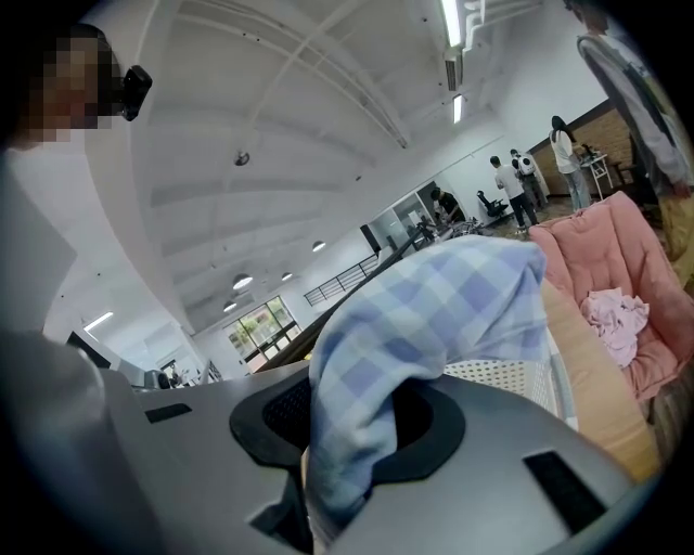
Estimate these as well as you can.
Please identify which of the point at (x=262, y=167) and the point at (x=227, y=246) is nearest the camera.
The point at (x=262, y=167), by the look of it.

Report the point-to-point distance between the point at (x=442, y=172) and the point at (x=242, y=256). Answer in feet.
approx 21.4 feet

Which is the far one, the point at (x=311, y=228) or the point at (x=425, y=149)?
The point at (x=311, y=228) is further.

